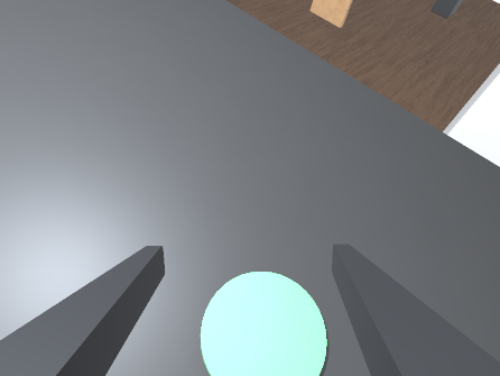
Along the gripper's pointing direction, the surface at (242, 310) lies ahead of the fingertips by 86 millimetres.
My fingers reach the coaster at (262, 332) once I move 4 millimetres right, 92 millimetres down and 76 millimetres forward.
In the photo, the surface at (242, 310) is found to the left of the gripper.
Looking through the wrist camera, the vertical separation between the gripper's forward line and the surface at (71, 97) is 68 millimetres up.
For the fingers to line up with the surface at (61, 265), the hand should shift 135 millimetres left.
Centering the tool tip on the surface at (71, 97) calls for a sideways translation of 188 millimetres left.
